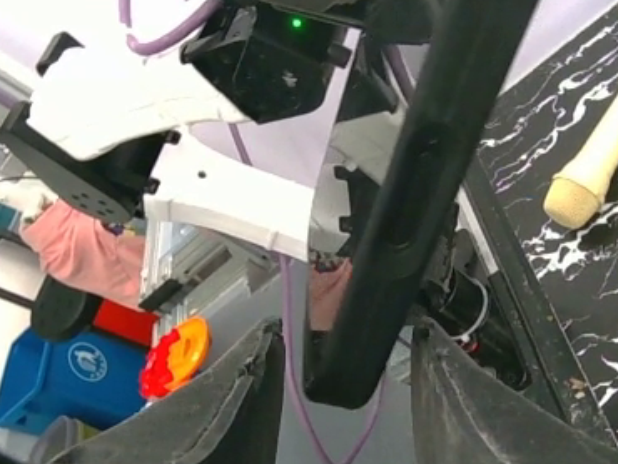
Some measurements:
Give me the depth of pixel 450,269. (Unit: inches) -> I'd estimate 21.8 inches.
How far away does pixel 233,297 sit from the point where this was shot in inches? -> 38.5 inches or so.
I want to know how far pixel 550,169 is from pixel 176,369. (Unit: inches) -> It comes to 21.7 inches.
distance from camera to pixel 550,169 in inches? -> Somewhere near 25.5 inches.
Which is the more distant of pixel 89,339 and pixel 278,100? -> That would be pixel 89,339.
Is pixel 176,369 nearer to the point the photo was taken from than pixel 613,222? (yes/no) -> no
